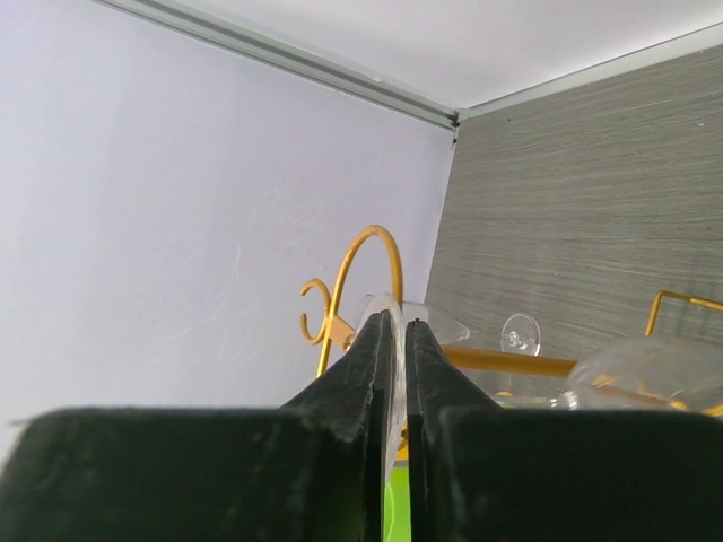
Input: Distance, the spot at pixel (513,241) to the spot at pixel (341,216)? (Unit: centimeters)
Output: 30.3cm
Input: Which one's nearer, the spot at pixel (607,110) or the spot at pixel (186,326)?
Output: The spot at pixel (607,110)
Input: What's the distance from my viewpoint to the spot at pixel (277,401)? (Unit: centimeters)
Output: 81.7cm
